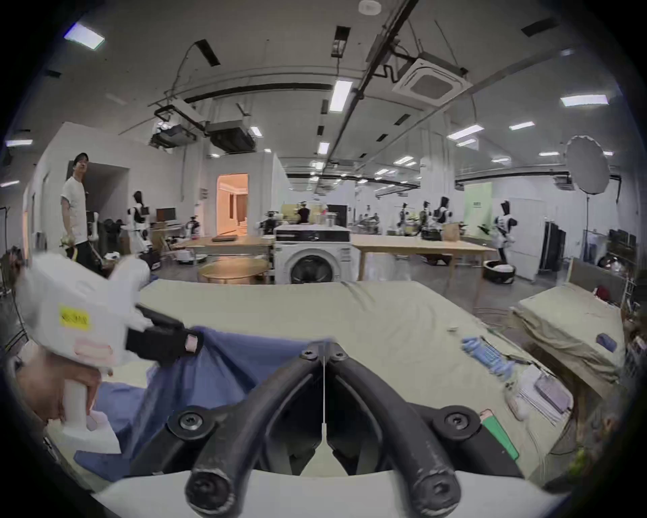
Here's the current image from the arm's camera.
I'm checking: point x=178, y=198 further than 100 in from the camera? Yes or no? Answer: yes
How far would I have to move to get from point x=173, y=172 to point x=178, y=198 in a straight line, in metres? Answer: 0.872 m
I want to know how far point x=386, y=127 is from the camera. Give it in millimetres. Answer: 6853 mm
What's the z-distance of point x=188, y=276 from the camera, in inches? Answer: 102.4 in
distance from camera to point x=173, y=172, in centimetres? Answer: 426.5 cm
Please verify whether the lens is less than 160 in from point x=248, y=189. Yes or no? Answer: no
